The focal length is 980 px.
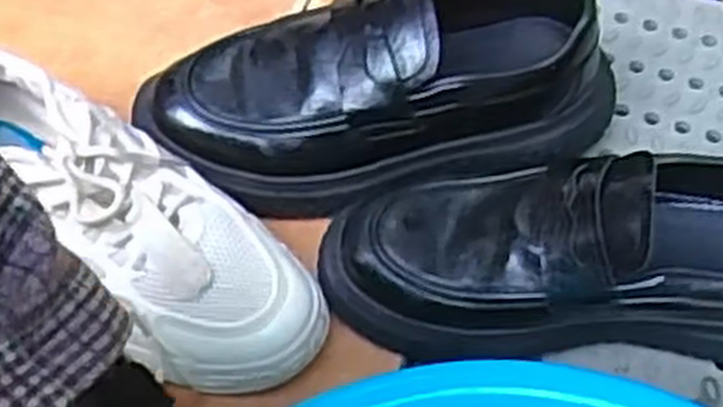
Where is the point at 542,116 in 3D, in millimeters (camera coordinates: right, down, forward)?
(108, -52, 587)

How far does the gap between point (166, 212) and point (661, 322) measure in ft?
0.89

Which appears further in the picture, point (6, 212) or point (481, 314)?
point (481, 314)

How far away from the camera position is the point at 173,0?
71.4 centimetres

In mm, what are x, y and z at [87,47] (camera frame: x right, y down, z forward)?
(-189, -107, 699)

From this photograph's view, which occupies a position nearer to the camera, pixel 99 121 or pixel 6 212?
pixel 6 212

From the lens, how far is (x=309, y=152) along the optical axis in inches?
22.65

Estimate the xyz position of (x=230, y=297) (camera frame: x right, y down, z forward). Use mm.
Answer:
(-69, 50, 522)

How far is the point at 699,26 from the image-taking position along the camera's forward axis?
67.5 centimetres

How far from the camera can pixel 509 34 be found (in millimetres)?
624

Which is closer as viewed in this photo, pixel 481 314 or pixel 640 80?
pixel 481 314

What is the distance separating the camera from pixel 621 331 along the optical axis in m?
0.53

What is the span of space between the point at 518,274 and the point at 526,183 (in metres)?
0.06

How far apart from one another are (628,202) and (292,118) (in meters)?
0.20

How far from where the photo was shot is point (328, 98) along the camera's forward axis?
57.1 centimetres

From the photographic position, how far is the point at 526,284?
19.98 inches

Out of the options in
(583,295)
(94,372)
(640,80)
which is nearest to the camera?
(94,372)

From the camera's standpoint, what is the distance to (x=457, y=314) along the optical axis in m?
0.52

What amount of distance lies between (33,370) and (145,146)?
29.5 centimetres

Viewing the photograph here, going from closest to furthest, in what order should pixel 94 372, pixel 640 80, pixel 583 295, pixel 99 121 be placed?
pixel 94 372
pixel 583 295
pixel 99 121
pixel 640 80

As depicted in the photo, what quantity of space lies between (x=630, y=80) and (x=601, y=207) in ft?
0.62

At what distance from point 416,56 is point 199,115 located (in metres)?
0.13

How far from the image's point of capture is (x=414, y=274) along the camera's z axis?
0.52 metres
